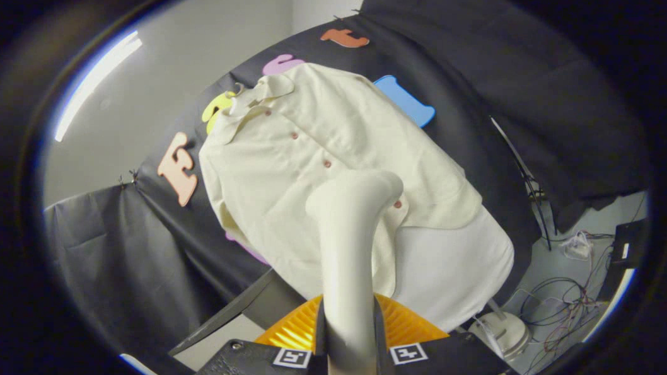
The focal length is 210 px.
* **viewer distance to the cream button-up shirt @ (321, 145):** 38.4 cm
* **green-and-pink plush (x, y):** not in frame
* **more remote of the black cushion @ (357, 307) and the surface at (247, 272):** not in frame
